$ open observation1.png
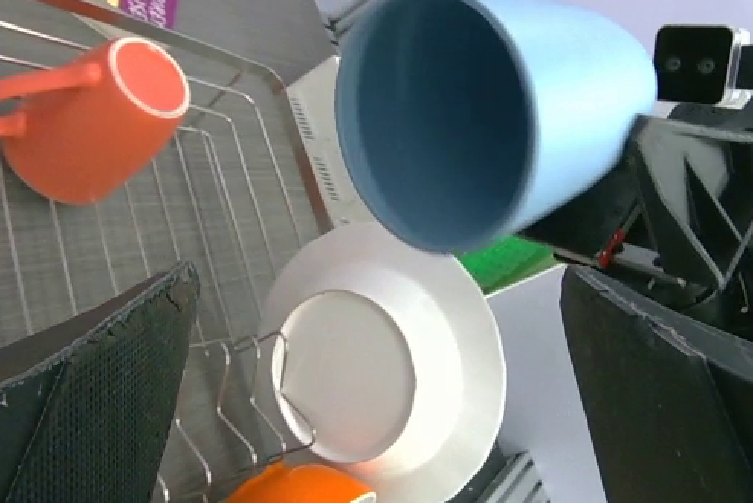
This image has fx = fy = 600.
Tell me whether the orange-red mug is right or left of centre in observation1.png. left
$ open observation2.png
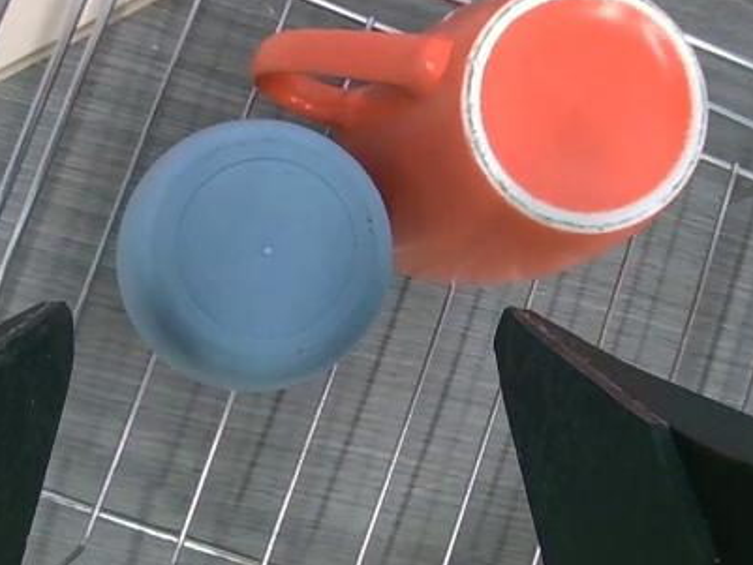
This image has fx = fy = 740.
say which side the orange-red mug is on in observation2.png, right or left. right
